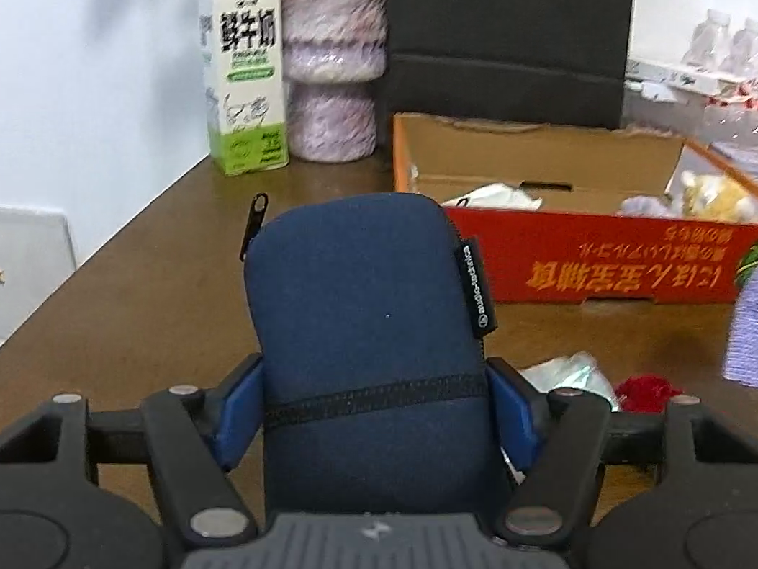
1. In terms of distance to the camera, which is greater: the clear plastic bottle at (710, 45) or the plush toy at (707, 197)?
the clear plastic bottle
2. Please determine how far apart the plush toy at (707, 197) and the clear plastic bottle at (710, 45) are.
about 34.8 centimetres
